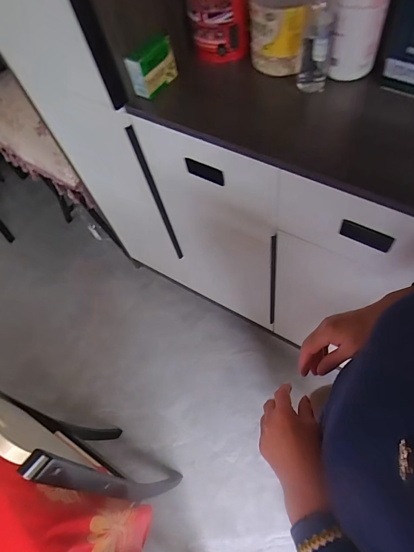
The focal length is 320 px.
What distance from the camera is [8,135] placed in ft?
4.583

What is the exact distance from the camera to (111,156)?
101.5 cm

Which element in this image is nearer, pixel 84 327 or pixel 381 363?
pixel 381 363

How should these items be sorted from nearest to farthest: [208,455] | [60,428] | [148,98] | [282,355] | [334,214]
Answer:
1. [334,214]
2. [148,98]
3. [60,428]
4. [208,455]
5. [282,355]

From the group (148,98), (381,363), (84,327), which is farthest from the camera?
(84,327)

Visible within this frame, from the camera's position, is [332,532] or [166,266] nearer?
[332,532]

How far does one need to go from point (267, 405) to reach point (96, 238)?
170.3 cm

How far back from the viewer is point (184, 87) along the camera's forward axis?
0.883 metres

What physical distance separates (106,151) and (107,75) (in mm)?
278

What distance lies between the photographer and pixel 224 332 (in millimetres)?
1495

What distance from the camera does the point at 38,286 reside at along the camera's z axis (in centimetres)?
194.6

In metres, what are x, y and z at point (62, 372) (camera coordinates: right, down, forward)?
(-0.658, 0.462, 1.494)

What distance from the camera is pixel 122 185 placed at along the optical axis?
1.107 m

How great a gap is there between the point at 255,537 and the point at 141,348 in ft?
2.986

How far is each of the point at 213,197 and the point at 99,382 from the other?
3.594 feet

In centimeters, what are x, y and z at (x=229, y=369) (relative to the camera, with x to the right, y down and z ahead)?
(10.1, 42.5, 136.4)

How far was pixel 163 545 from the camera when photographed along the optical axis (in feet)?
3.281

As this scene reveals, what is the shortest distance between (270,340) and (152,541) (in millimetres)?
917

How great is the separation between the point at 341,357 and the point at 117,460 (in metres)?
1.104

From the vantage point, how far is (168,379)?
136.9 cm

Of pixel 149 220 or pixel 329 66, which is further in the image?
pixel 149 220

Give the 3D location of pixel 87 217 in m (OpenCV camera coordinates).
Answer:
(-0.617, -0.273, 1.851)

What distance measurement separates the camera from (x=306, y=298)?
87.3cm
